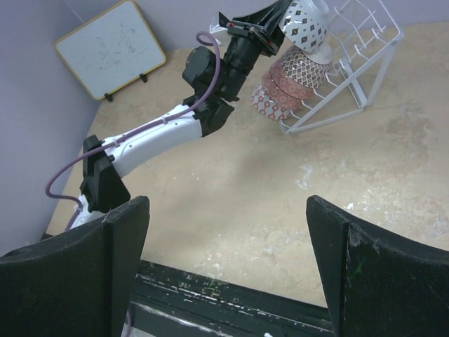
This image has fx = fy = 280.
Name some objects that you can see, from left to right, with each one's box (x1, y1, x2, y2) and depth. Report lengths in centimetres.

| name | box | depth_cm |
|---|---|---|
| small whiteboard | [55, 0, 166, 100] | 89.9 |
| patterned bowl | [252, 83, 292, 119] | 63.7 |
| patterned bowl | [262, 71, 302, 110] | 60.7 |
| patterned bowl | [269, 59, 314, 100] | 58.3 |
| white dish rack | [279, 0, 403, 134] | 68.8 |
| patterned bowl | [281, 46, 330, 88] | 55.2 |

